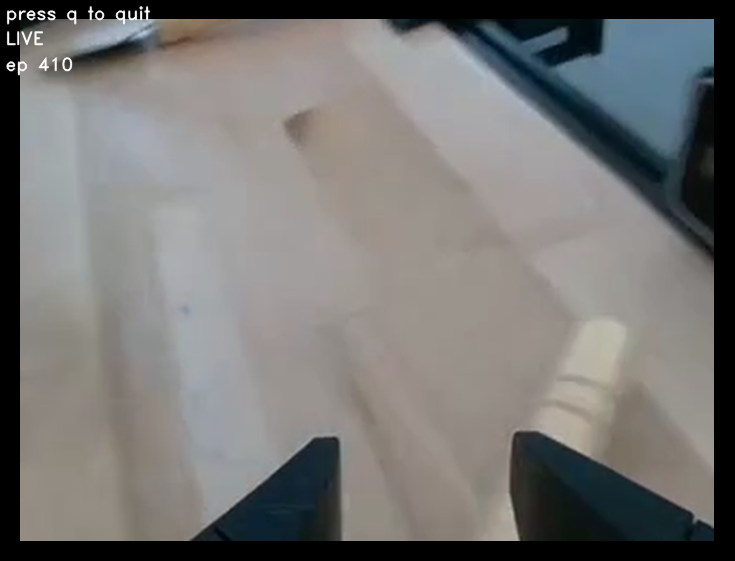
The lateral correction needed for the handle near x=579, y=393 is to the right.
